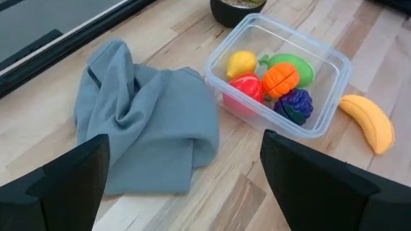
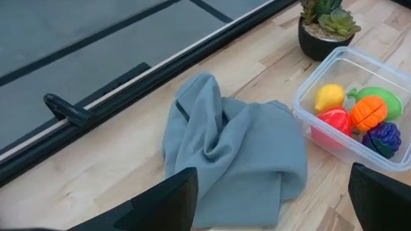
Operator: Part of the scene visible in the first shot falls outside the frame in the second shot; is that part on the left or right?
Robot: right
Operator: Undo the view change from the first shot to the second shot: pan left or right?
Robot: right
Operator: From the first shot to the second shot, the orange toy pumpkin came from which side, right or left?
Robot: left
